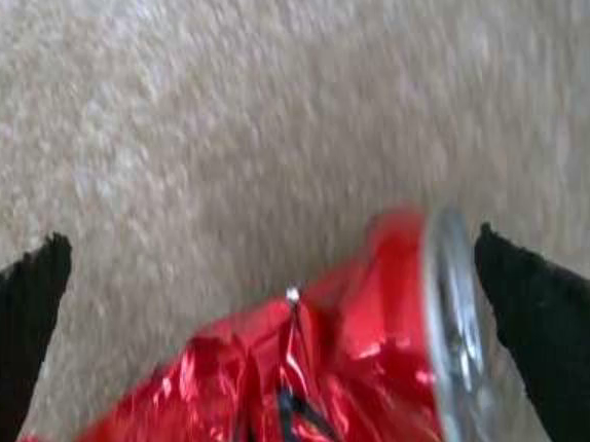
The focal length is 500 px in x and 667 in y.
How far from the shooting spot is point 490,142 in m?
0.146

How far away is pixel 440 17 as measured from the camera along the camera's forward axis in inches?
6.05

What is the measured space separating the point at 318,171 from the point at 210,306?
4.6 cm

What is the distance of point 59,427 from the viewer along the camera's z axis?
0.155 m

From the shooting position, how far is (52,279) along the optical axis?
111 millimetres

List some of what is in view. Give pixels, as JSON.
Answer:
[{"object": "can", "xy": [297, 441]}]

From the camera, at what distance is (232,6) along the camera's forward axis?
0.170 m

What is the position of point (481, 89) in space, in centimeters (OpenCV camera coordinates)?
(5.2, -2.7, 14.8)

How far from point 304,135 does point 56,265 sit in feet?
0.265

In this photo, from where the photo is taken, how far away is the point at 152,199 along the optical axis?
0.541ft

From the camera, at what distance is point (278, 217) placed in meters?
0.157

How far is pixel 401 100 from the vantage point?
0.154 meters

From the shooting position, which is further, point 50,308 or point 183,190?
point 183,190

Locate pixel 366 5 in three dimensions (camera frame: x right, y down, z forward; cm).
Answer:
(2.2, -5.0, 16.0)

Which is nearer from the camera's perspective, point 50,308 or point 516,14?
point 50,308

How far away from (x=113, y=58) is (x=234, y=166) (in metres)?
0.055

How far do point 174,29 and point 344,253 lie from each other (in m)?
0.083
